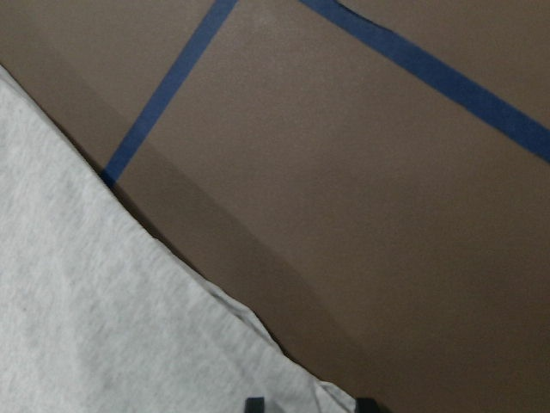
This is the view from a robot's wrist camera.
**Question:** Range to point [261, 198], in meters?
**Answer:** Depth: 0.173 m.

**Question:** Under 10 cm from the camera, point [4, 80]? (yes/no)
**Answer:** no

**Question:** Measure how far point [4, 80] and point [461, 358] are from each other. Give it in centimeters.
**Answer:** I'd say 25.7 cm.

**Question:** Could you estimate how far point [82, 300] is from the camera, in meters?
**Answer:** About 0.193 m from the camera.

